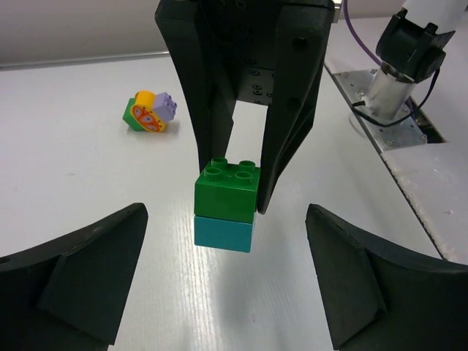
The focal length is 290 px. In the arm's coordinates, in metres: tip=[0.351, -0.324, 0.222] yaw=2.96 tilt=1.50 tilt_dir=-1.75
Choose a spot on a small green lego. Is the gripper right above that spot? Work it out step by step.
Small green lego: pixel (227, 186)
Going straight down, the gripper lands at: (225, 220)
Offset right in the image ~ 0.001 m
Offset up in the image ~ 0.012 m
Image right, in the arm's axes = (cos(yaw), sin(yaw)) = (cos(2.96), sin(2.96)) = (-0.984, 0.181)
Image up, in the arm's axes = (-sin(yaw), cos(yaw)) = (-0.181, -0.984)
Move = offset right * image right + offset up * image up = 0.001 * (-0.984, 0.181) + 0.012 * (-0.181, -0.984) = (-0.003, -0.012) m
Goal = tip + move = (0.351, -0.324) + (-0.003, -0.012) = (0.348, -0.336) m
Length of the move = sqrt((-0.003)**2 + (-0.012)**2) = 0.012 m
Lined up (within 0.02 m)? 0.012 < 0.02, so yes
